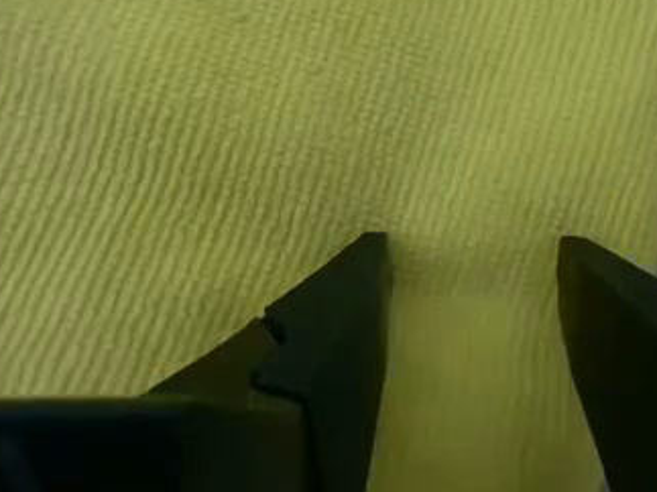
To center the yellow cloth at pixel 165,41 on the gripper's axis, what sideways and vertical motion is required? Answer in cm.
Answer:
Left: 5.1 cm / up: 3.5 cm.
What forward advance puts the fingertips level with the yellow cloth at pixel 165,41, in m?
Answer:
0.010 m.
